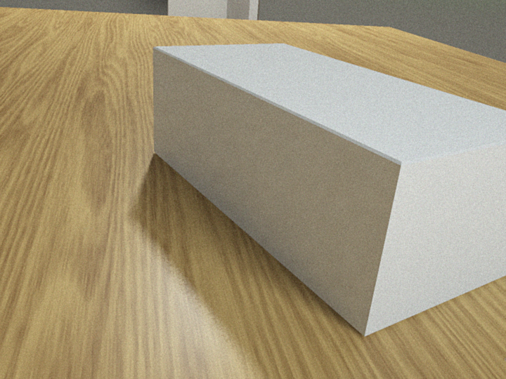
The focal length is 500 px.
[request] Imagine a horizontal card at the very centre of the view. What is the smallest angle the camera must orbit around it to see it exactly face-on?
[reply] 65°
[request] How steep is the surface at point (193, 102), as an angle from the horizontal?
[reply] 90°
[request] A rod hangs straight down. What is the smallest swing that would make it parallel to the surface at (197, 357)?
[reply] 90°
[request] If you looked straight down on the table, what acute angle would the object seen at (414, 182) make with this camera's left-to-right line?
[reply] 58°
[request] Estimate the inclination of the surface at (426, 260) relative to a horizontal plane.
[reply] 90°
